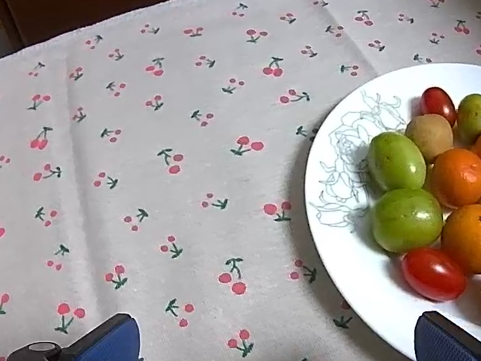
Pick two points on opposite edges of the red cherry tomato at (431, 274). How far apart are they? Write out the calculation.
Actual span ≈ 2.1 cm
Edges: (415, 291), (449, 257)
Span in the image = √((449 − 415)² + (291 − 257)²) = 48 px
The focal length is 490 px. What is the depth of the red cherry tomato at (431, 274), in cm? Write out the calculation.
Depth = focal length × actual span / span in the image = 490 × 2.1 / 48 = 21.4 cm
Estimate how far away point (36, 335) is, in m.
0.207
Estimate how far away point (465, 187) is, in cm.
22.3
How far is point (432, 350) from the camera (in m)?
0.125
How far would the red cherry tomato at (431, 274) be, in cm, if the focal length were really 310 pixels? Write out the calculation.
Depth = focal length × actual span / span in the image = 310 × 2.1 / 48 = 13.6 cm
